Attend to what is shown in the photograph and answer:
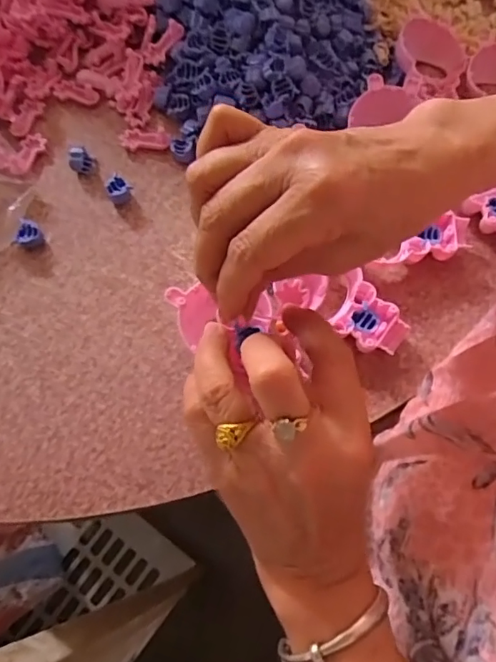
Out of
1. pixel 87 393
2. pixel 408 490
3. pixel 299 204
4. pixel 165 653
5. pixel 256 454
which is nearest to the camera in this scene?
pixel 299 204

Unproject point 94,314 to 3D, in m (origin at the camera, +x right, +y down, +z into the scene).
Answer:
(-0.108, -0.012, 0.372)

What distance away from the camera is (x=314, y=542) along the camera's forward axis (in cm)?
24.2

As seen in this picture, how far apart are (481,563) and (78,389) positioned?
0.839 feet

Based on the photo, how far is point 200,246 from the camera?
23.5 centimetres

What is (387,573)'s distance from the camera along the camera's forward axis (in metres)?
0.326

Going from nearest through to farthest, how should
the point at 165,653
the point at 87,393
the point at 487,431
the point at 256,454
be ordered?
the point at 256,454, the point at 487,431, the point at 87,393, the point at 165,653

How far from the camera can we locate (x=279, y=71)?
41.3 cm

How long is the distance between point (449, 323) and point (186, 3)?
34.0cm

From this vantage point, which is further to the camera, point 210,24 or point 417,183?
point 210,24

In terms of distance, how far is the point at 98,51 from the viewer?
458mm

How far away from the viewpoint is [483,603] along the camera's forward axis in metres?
0.238

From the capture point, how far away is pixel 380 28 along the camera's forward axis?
0.467 metres

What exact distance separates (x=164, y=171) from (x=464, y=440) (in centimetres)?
29.5

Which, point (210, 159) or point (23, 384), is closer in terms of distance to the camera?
point (210, 159)

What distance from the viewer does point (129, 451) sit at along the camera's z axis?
0.333 metres

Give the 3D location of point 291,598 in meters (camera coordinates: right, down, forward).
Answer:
(0.021, 0.126, 0.247)

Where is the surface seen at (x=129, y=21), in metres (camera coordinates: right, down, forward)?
(-0.102, -0.267, 0.452)

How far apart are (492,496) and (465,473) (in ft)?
0.065

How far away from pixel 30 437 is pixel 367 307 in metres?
0.236

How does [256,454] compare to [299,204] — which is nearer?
[299,204]

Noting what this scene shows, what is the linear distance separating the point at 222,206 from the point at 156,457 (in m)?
0.178

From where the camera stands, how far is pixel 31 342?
363 millimetres
